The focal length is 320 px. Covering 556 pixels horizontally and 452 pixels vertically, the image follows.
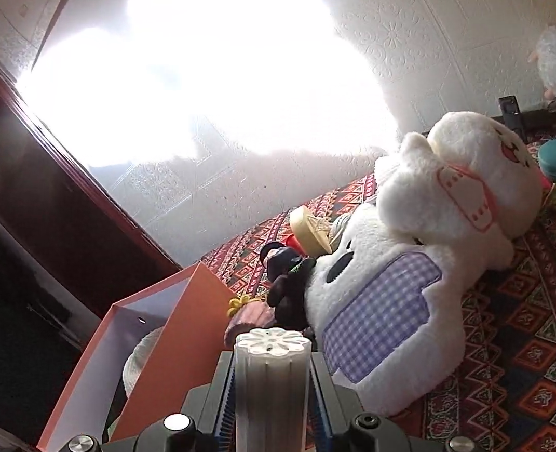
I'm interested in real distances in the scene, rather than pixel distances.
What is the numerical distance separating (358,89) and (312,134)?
14.0 cm

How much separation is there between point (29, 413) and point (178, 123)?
214.0 cm

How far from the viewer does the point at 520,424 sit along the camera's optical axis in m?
0.147

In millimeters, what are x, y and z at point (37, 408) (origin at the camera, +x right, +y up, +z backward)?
(-1651, -1162, -1434)

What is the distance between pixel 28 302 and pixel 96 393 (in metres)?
1.823

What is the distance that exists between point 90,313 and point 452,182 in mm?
1920

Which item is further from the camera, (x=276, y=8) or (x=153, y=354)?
(x=276, y=8)

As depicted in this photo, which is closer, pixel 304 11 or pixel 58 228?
pixel 304 11

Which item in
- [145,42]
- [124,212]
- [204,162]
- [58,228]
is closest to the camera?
[145,42]

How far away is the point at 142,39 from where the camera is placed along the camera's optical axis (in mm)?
591

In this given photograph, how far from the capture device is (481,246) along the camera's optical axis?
0.235m

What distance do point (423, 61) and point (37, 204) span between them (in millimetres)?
1391

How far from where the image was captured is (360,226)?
0.300 metres

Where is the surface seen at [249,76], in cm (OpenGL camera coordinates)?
(-5.4, 30.8, -60.4)

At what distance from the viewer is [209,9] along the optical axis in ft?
1.725

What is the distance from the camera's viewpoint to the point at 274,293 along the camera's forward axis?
0.321 m

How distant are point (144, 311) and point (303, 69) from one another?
0.540m

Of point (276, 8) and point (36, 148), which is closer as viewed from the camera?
point (276, 8)

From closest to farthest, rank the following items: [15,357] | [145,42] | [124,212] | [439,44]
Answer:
[439,44] → [145,42] → [124,212] → [15,357]

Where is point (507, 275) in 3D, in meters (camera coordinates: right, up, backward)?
(0.226, -0.038, -0.251)

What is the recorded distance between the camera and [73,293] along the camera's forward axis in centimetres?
146.0

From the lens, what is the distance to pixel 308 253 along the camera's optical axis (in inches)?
16.36

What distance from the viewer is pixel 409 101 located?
54.2cm
